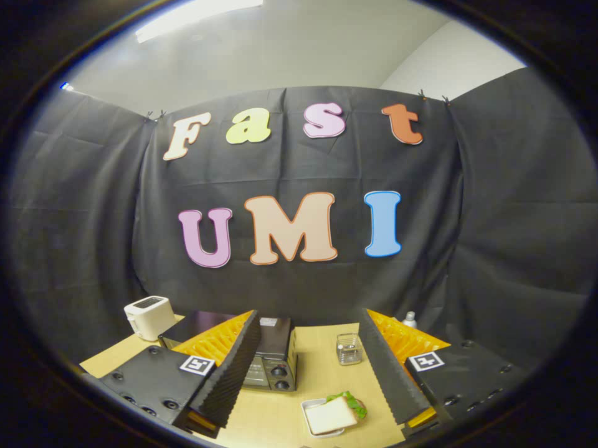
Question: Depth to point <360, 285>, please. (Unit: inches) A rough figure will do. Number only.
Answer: 32

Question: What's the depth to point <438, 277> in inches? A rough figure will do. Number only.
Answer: 31

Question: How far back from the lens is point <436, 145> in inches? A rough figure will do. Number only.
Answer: 31

